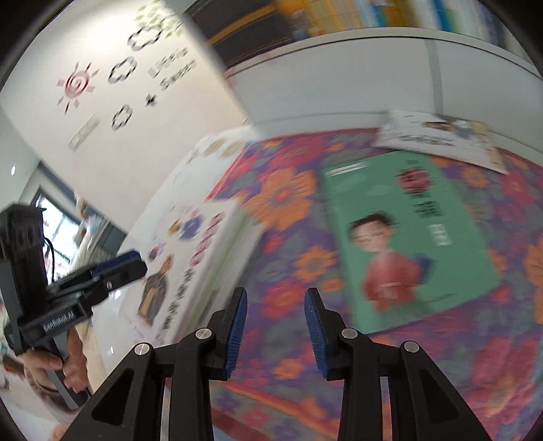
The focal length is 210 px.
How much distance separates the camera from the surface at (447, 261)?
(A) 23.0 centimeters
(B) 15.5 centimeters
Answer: B
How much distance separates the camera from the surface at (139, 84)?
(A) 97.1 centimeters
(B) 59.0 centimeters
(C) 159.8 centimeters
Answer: A
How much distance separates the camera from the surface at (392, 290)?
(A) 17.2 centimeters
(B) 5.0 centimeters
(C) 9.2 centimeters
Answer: A
